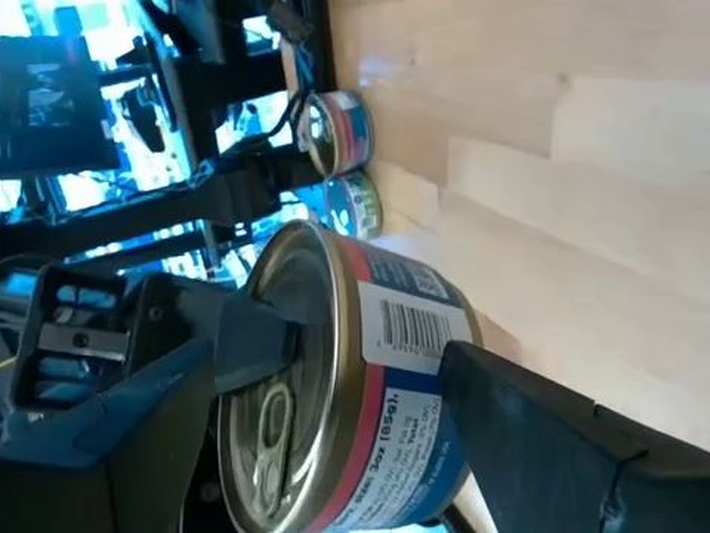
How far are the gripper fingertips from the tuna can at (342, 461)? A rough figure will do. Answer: My estimate: 1 inch.
